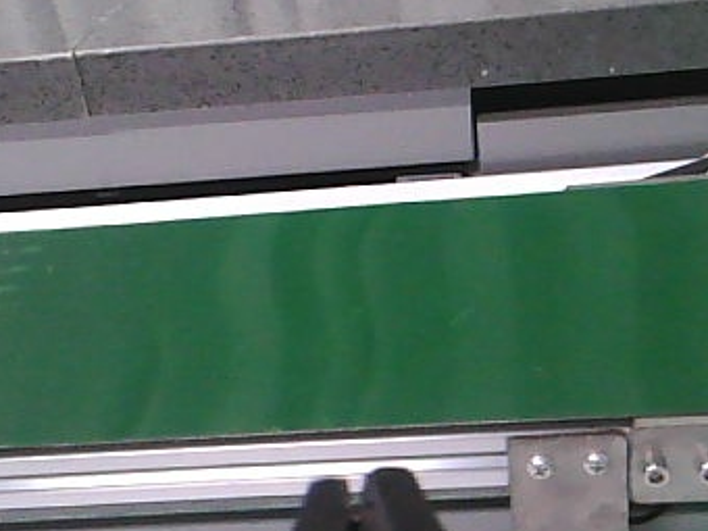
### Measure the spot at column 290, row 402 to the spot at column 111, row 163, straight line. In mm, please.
353 mm.

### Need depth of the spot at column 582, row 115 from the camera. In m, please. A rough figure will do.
0.59 m.

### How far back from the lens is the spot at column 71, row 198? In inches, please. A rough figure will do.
25 in.

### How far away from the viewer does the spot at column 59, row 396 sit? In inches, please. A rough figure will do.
13 in.

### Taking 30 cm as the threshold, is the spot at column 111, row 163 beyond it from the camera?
Yep.

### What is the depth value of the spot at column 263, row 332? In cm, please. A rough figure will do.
35 cm.

